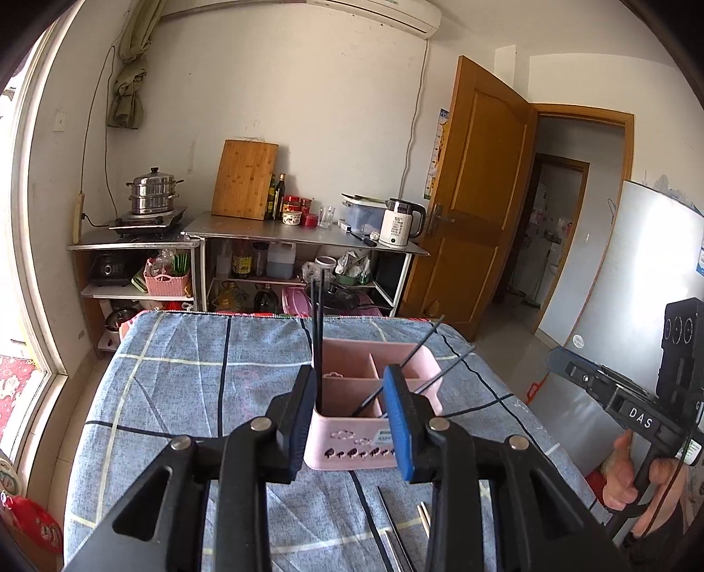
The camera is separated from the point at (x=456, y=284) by 167 cm.
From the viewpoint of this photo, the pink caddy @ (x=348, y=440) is 27 cm away.
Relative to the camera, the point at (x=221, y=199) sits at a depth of 128 cm.
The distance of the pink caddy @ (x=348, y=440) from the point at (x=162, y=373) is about 31 cm.
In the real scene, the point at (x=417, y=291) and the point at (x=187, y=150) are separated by 159 cm, point to point.
